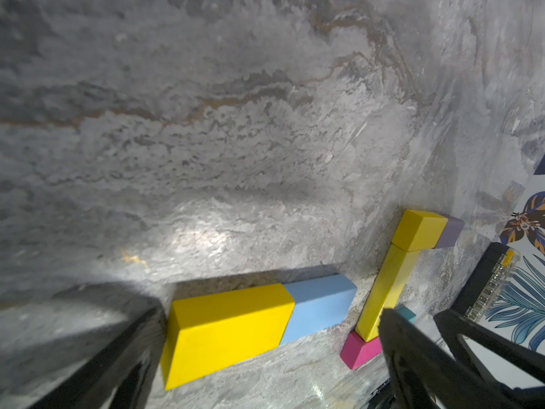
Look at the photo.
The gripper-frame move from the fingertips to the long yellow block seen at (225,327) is 0.8 inches left, 0.2 inches down and 0.1 inches forward.
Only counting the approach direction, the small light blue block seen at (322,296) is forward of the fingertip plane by 1.3 inches.
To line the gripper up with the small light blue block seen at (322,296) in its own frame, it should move 1.2 inches right and 0.9 inches down.
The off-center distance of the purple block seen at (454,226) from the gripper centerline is 7.4 inches right.
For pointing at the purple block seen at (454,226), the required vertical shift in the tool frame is down.
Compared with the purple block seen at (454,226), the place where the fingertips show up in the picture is lower.
